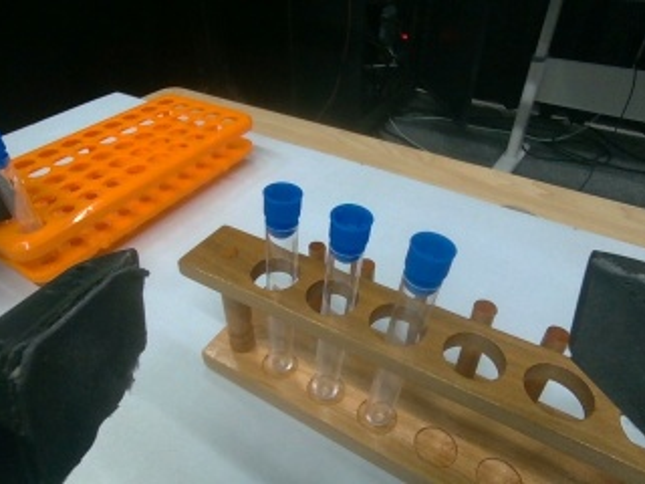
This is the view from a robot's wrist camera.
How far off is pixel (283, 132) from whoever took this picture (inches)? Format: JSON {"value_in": 21.9}
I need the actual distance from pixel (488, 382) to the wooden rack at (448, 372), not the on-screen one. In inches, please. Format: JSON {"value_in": 0.5}
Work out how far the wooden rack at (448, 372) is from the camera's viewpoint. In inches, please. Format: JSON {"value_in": 6.3}
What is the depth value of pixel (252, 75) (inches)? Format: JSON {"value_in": 64.8}
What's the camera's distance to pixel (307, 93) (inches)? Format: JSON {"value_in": 63.9}
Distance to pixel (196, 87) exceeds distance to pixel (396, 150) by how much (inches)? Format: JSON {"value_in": 45.0}
